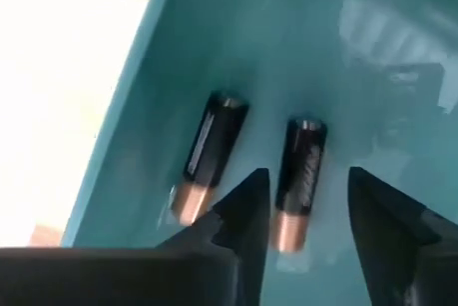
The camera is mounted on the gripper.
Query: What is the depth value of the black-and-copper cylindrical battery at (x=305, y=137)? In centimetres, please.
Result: 10.9 cm
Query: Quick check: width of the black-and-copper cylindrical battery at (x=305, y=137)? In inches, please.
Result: 0.5 in
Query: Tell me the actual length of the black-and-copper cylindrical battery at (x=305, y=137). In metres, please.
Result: 0.048 m
